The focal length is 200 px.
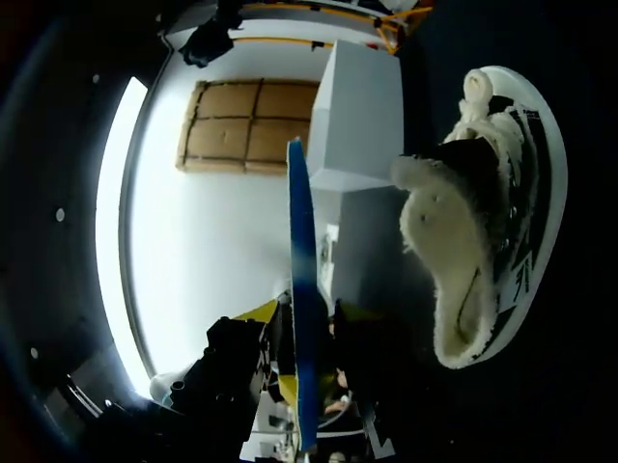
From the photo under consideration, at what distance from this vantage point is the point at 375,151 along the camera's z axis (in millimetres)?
314

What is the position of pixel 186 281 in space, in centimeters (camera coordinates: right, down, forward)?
(-101.7, 43.7, 145.7)

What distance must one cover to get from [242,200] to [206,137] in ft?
1.93

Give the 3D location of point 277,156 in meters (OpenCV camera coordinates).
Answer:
(-0.218, -0.507, 1.370)

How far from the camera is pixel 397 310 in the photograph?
0.29 metres

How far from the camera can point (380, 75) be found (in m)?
0.29

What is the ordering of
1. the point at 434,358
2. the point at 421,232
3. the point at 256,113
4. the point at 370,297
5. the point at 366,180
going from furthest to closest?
the point at 256,113
the point at 370,297
the point at 366,180
the point at 434,358
the point at 421,232

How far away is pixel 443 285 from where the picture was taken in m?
0.14

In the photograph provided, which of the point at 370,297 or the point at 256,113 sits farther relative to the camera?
the point at 256,113

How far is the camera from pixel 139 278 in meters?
1.38

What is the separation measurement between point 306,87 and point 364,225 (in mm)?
1398

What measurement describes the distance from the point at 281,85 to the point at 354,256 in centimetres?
147.9

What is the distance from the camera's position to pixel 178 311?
1452mm

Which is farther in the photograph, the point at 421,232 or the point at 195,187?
the point at 195,187

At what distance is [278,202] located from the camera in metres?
1.51

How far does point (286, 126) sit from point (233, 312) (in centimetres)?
151.5

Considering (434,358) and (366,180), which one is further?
(366,180)

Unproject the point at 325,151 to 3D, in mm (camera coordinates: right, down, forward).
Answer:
(27, -120, 305)

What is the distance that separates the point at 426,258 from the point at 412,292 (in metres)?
0.15

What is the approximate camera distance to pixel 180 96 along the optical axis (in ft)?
4.34

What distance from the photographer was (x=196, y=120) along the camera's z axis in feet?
4.24

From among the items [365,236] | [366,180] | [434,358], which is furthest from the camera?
[365,236]

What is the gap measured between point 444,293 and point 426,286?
0.11 meters
